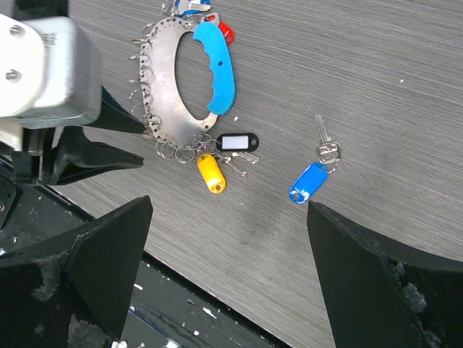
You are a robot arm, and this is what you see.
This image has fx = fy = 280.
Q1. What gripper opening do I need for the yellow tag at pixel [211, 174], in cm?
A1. 2.1 centimeters

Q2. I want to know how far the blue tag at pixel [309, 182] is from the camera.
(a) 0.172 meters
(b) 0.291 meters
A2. b

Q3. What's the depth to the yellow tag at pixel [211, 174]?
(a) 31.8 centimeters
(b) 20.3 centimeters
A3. a

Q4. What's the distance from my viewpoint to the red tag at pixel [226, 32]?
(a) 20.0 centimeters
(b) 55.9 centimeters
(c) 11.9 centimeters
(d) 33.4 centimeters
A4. d

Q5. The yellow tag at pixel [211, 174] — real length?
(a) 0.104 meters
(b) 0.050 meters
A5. b

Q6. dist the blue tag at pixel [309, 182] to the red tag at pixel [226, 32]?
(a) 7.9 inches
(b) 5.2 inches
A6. a

